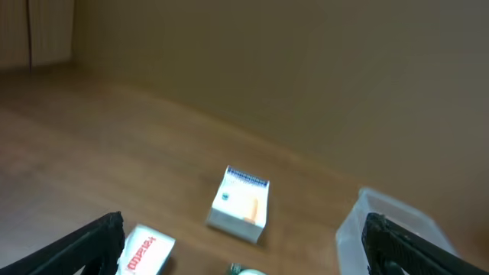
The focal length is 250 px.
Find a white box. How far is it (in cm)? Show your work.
Position in the image: (238, 210)
Edge pixels: (216, 195), (266, 213)
Size in pixels = sqrt((266 - 216)**2 + (213 - 195)**2) = 53 px
Real size ~ 7.8 cm
Depth = focal length * real size / size in pixels = 250 * 7.8 / 53 = 36.8 cm
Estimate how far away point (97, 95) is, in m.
0.538
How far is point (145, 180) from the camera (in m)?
0.381
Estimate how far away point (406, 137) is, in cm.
59.6
